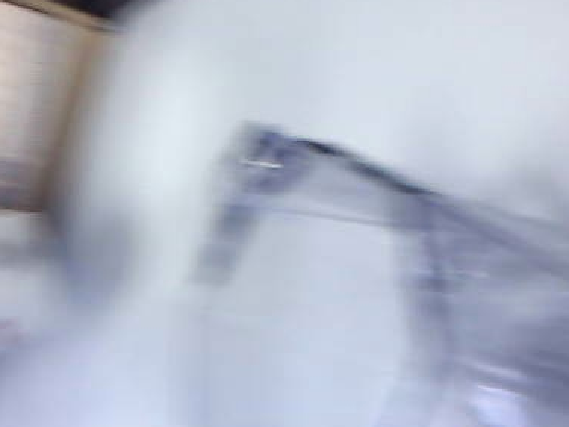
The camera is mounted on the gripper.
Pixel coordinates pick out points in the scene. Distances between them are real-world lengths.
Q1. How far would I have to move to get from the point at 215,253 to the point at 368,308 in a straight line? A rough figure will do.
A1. 120 mm

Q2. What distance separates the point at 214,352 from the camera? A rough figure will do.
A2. 347 mm

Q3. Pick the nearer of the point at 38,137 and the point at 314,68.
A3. The point at 314,68

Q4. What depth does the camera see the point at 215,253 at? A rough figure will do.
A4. 365 mm

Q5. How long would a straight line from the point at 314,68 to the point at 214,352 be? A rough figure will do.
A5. 148 mm

